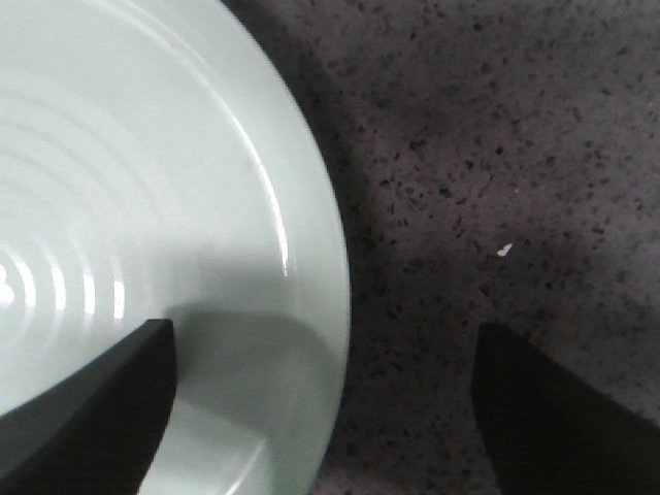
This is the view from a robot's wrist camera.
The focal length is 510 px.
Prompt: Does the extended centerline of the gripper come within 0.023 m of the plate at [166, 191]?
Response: Nope

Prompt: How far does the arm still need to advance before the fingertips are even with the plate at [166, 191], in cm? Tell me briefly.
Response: To be level with the plate at [166, 191], the gripper must still advance 2 cm.

